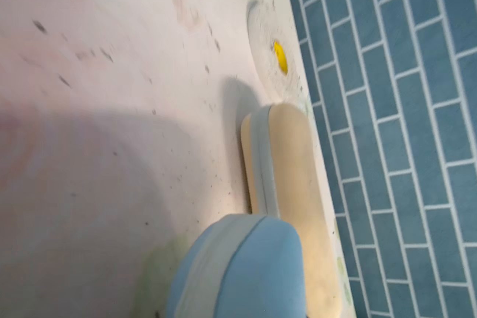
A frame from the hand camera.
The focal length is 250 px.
you're the gripper. is the closed tan sleeve @ column 292, row 196 less than 20 cm from your fingertips?
Yep

